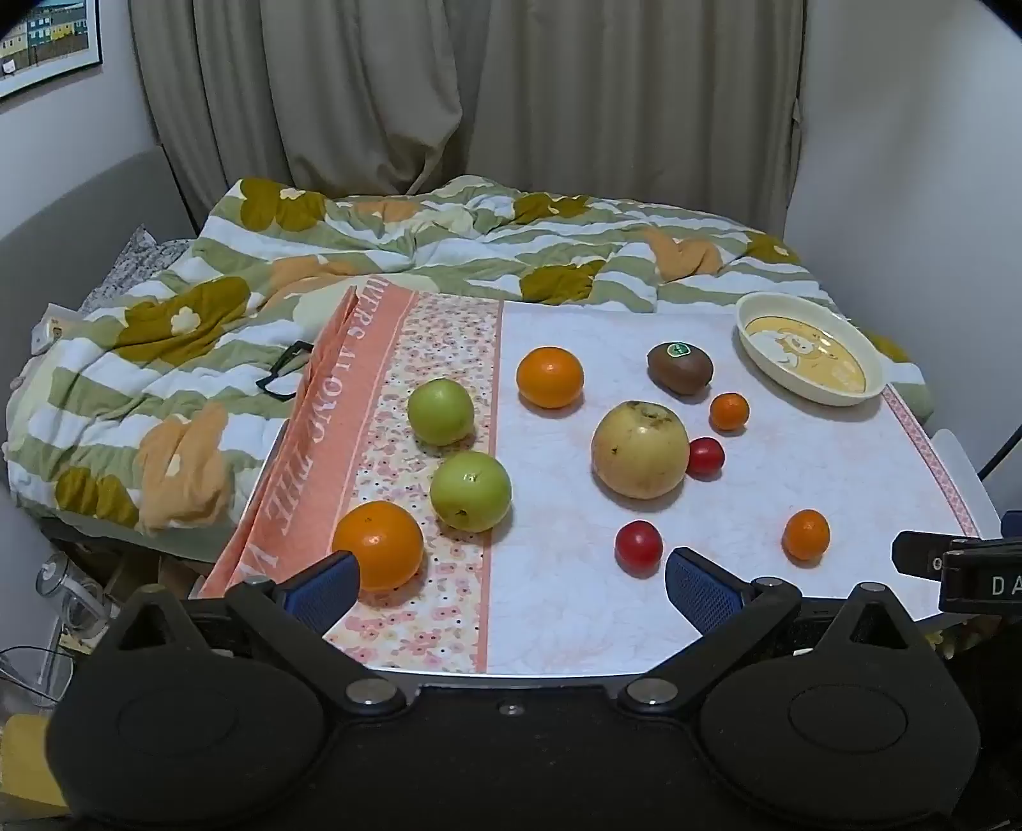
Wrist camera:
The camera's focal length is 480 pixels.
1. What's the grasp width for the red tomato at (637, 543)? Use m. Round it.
0.03 m
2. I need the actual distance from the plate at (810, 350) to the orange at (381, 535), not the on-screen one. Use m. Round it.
0.51 m
